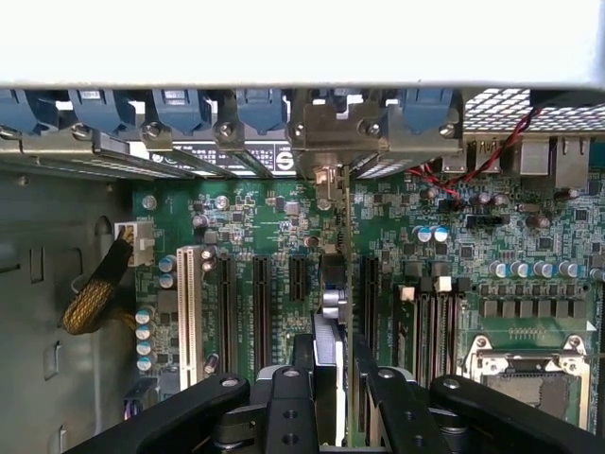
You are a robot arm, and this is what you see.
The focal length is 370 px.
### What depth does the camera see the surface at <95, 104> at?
roughly 3.5 in

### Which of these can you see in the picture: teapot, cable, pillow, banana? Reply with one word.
Cable

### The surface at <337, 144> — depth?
roughly 4.1 in

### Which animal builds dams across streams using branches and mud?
Beavers build dams from branches and mud.

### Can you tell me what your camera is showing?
My black gripper is reaching over a green circuit board with expansion slots, next to a card standing upright in a metal chassis.

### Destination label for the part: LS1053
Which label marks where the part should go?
LS1053

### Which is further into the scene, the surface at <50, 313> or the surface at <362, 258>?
the surface at <362, 258>

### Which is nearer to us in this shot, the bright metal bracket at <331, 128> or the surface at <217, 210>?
the bright metal bracket at <331, 128>

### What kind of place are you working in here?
Inside an open computer case

